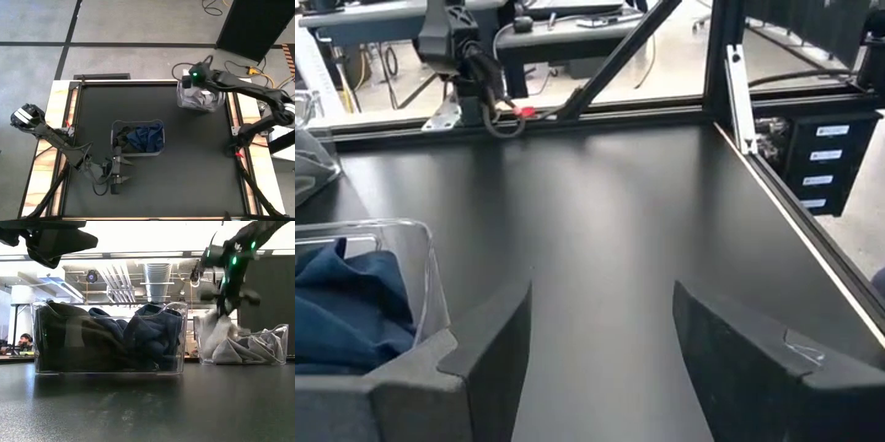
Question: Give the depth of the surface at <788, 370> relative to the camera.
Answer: 6.1 cm

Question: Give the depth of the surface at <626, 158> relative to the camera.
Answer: 52.0 cm

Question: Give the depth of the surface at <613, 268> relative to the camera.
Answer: 35.5 cm

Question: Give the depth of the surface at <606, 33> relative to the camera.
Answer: 91.4 cm

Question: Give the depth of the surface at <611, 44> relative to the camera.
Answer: 93.1 cm

